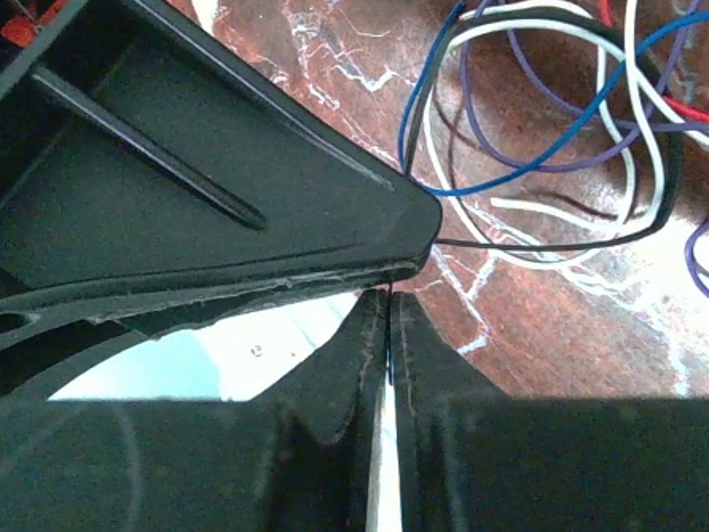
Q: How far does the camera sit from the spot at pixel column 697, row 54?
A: About 0.144 m.
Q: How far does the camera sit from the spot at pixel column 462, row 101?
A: About 0.198 m.
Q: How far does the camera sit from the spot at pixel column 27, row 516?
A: About 0.032 m.
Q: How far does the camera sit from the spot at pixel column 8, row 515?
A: About 0.032 m.
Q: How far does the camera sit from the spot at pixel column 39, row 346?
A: About 0.140 m.
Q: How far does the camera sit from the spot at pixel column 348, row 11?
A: About 0.221 m.
